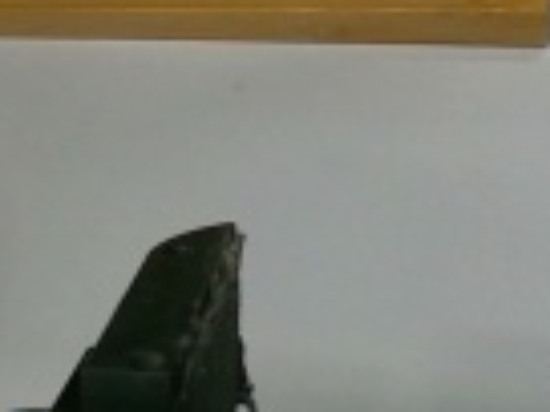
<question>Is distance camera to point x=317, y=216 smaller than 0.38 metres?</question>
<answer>yes</answer>
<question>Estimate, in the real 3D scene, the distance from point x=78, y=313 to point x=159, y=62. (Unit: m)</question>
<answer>around 0.078 metres</answer>
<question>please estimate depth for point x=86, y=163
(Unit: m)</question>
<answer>around 0.213 metres</answer>
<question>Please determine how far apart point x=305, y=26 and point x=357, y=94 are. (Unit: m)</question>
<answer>around 0.026 metres</answer>
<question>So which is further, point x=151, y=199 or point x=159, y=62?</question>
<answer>point x=159, y=62</answer>
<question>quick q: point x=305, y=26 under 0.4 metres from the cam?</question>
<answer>yes</answer>
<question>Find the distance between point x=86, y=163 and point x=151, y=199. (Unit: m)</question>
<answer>around 0.024 metres</answer>
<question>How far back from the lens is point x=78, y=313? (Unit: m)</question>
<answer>around 0.182 metres</answer>
